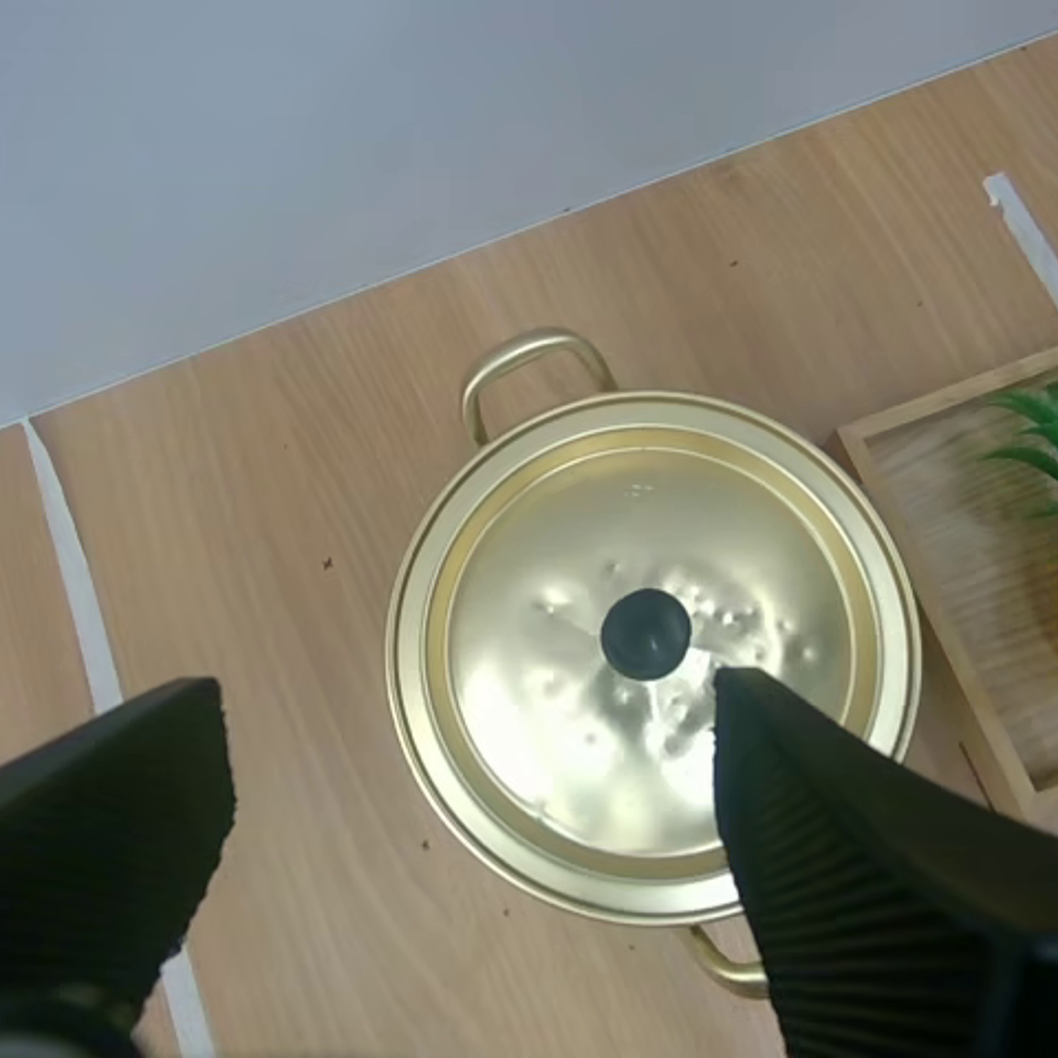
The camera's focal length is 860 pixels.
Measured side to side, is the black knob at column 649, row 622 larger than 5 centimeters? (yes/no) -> no
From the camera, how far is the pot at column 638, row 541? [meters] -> Maybe 0.286 meters.
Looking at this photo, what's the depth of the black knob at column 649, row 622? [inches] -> Around 9.9 inches.
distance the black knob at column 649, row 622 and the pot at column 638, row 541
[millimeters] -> Straight line: 41 millimeters.
